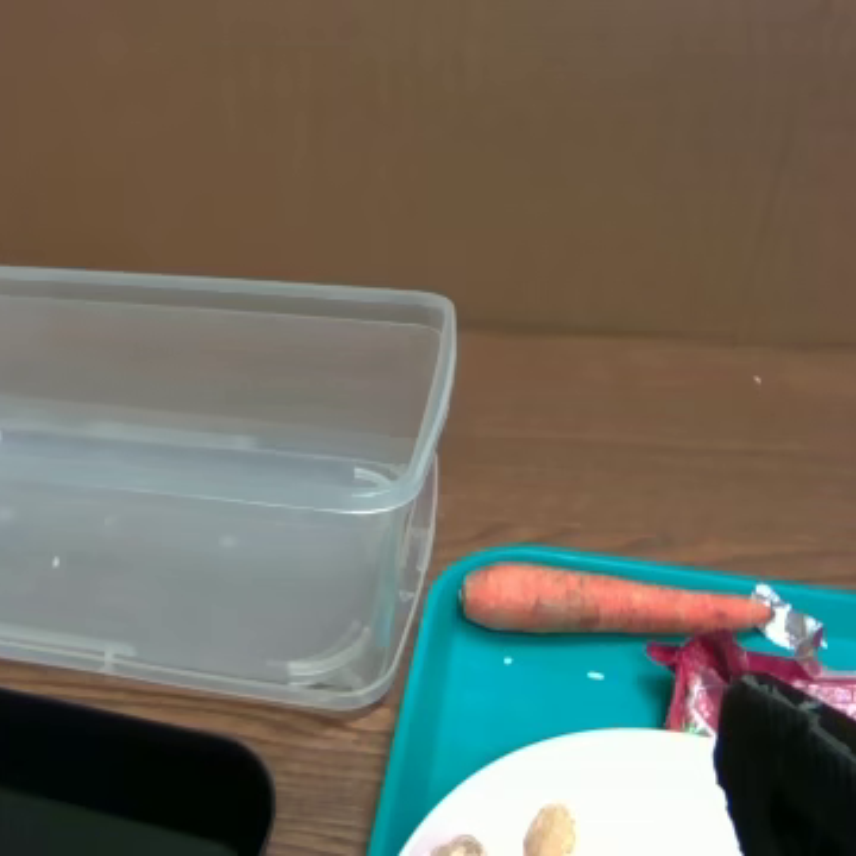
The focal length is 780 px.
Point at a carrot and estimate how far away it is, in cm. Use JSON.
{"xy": [529, 598], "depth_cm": 31.4}
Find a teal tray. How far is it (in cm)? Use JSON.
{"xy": [507, 690], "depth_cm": 30.1}
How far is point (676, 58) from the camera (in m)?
0.51
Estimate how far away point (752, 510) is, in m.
0.41
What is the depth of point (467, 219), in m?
0.58
